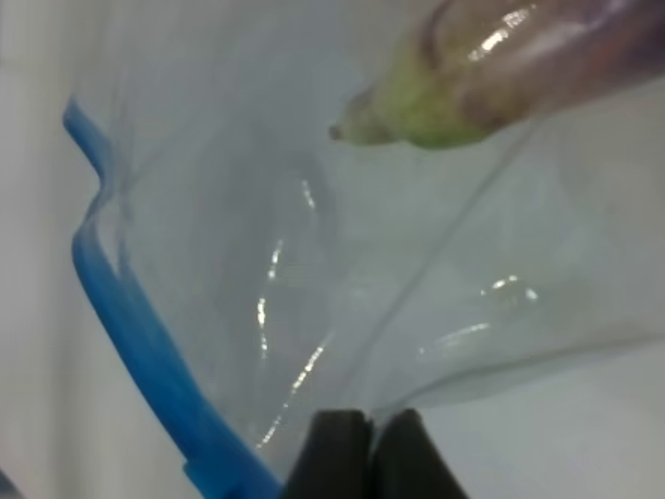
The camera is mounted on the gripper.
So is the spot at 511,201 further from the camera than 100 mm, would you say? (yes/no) yes
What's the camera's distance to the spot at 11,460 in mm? 600
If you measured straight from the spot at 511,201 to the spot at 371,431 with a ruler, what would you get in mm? 147
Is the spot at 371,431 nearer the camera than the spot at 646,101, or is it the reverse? spot at 371,431
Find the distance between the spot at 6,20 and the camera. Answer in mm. 609
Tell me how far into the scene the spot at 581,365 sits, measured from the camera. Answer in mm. 227
